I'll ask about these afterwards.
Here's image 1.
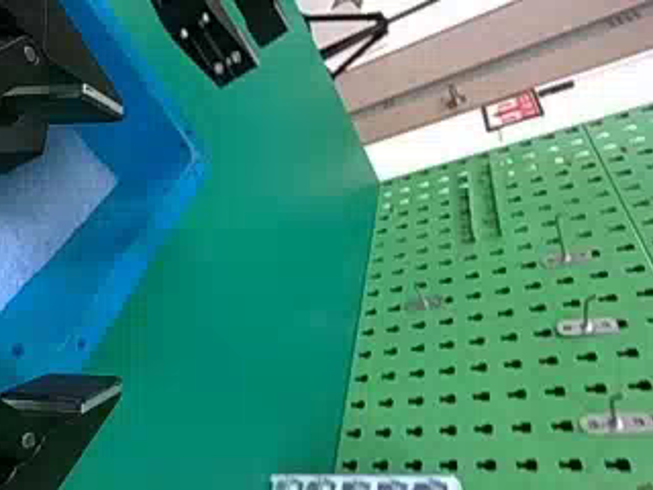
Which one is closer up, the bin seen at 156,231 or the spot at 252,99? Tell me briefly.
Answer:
The bin seen at 156,231 is nearer the lens.
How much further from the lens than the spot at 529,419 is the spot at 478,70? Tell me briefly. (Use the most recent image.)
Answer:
Depth difference is 1193 millimeters.
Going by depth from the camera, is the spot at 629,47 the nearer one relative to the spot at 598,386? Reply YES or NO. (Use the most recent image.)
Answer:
NO
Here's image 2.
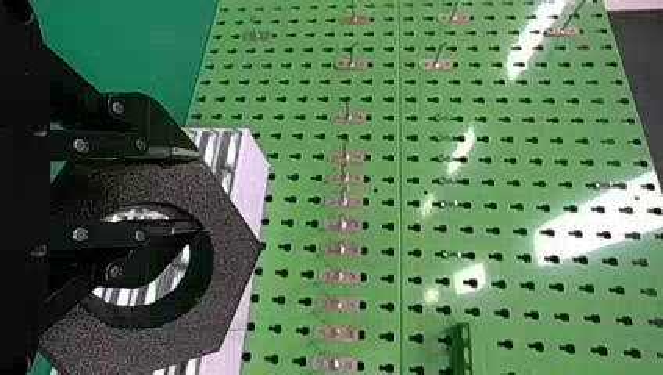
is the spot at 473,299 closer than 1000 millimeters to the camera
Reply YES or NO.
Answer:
YES
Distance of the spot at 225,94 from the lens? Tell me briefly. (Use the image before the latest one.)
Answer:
Depth: 623 millimeters.
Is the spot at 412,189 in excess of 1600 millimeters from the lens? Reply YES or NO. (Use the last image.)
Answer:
NO
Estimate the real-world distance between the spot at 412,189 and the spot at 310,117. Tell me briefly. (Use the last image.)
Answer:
Approximately 278 millimeters.
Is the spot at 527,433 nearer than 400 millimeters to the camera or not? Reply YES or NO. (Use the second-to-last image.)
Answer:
NO
